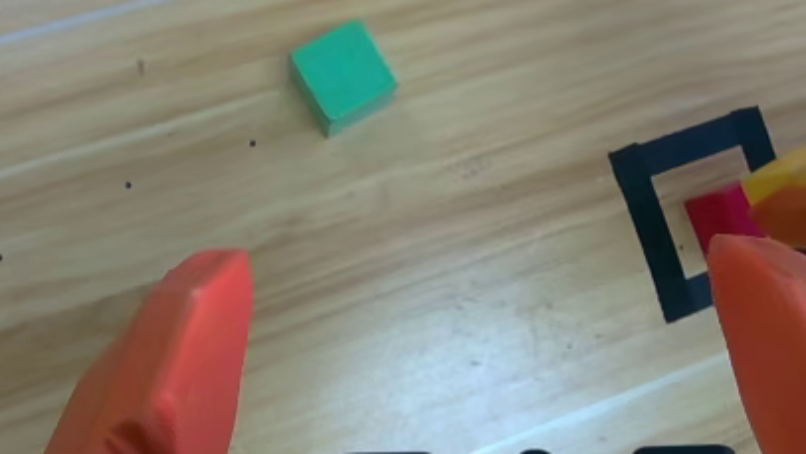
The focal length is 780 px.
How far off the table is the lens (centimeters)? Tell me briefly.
The lens's height over the table is 42.0 cm.
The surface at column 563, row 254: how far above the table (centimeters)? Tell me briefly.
The surface at column 563, row 254 is 0.0 cm above the table.
